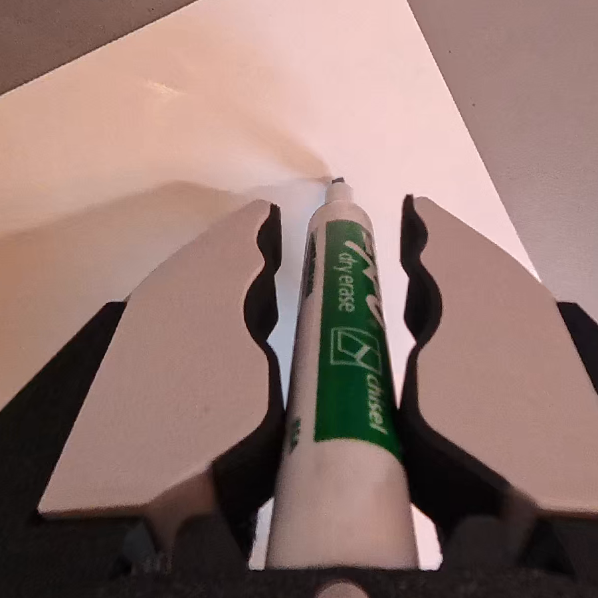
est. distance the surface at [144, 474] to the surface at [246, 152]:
112 millimeters
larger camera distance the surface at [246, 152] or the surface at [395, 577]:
the surface at [246, 152]
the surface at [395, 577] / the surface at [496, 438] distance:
24 millimeters
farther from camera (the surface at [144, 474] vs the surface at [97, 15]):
the surface at [97, 15]
